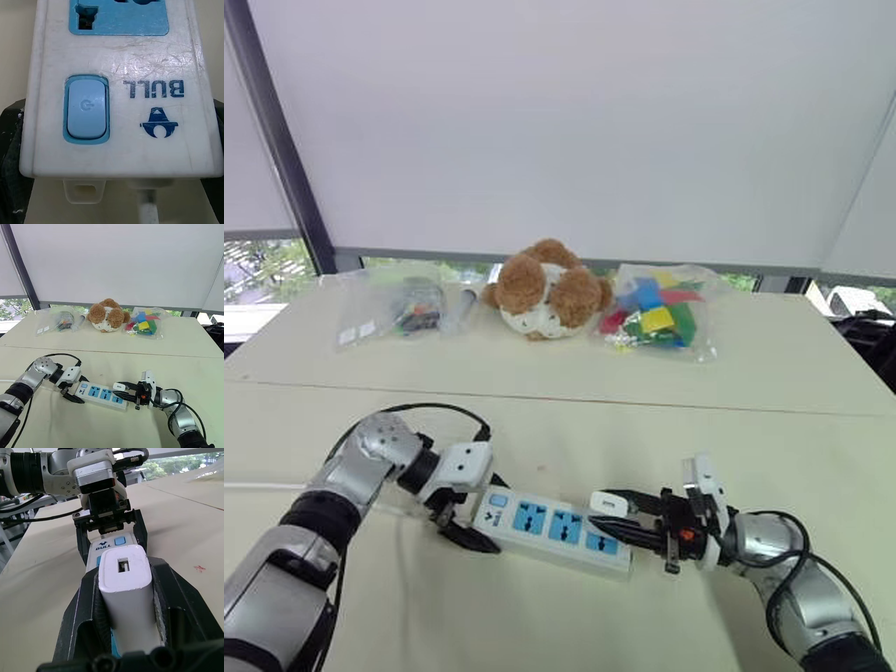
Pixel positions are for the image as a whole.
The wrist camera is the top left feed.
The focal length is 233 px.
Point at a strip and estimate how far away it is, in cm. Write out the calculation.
Position in the image: (120, 59)
Endpoints: (30, 60), (203, 60)
Size in pixels = 203 − 30 = 173 px
True size ≈ 5.4 cm
Depth = focal length × true size ÷ size in pixels = 233 × 5.4 ÷ 173 = 7.3 cm
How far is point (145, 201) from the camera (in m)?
0.067
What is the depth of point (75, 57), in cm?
7.4
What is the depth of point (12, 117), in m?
0.071
